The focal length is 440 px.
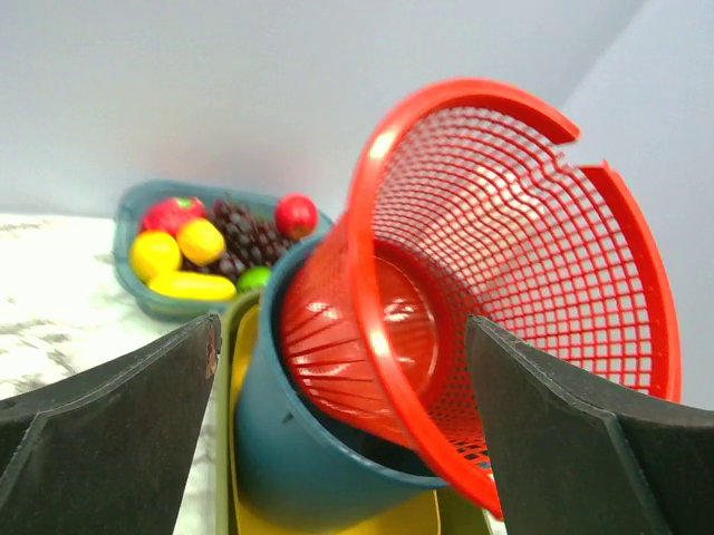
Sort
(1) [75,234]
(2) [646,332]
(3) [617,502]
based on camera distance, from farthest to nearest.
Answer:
(1) [75,234] > (2) [646,332] > (3) [617,502]

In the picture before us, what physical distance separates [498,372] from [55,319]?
0.623m

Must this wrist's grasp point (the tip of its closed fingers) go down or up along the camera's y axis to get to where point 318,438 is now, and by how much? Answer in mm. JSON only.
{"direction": "down", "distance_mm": 88}

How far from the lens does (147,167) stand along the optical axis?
26.44 inches

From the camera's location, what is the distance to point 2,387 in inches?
19.20

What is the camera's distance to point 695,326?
69.2 centimetres

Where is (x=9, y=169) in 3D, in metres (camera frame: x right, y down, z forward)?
(-0.484, -0.142, 0.597)

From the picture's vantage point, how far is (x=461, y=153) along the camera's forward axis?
0.328 m

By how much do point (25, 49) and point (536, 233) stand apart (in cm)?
60.2

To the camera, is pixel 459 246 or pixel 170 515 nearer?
pixel 170 515

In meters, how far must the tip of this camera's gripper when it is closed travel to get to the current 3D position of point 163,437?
0.063

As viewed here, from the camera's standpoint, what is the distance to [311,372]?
0.950 feet

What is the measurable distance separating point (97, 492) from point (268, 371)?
22.8cm

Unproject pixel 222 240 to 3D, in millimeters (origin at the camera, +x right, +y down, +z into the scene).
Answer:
(-206, -49, 655)

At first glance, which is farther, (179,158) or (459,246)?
(179,158)

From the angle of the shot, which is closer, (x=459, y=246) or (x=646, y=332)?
(x=646, y=332)

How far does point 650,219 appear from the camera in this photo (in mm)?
748

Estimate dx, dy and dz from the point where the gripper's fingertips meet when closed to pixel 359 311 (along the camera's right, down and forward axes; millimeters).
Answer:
(6, -3, 29)

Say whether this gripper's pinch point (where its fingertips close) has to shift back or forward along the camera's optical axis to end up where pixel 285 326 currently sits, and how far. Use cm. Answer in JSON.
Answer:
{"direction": "forward", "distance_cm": 17.9}

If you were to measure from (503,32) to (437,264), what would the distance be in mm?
518

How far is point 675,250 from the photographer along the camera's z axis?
0.717 meters

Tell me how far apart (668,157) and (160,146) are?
824 mm

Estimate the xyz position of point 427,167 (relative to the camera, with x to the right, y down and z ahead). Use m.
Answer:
(0.052, -0.081, 0.335)

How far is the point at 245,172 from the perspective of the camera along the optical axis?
0.744 m

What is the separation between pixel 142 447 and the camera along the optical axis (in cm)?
9.8

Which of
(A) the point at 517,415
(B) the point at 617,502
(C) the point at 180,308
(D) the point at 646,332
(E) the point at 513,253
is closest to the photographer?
(B) the point at 617,502

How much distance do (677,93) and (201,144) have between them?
78.1 centimetres
